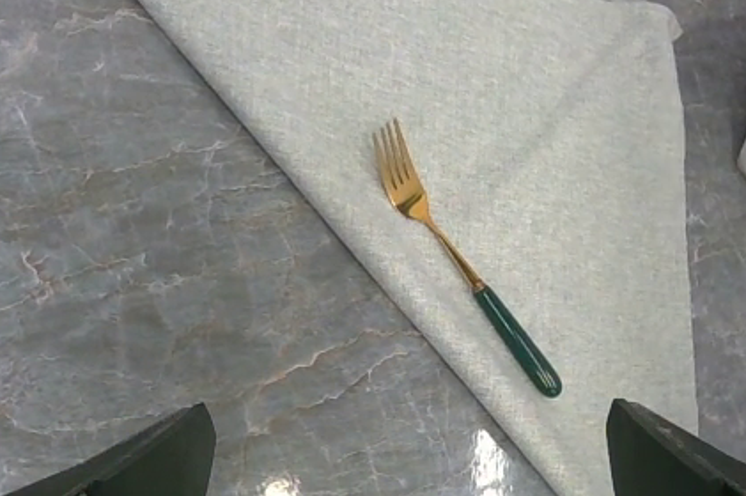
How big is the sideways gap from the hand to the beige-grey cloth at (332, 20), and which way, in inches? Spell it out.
Left by two inches

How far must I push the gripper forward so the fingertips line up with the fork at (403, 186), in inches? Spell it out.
Nine inches

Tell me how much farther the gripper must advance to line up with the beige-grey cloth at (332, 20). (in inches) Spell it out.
Twelve inches

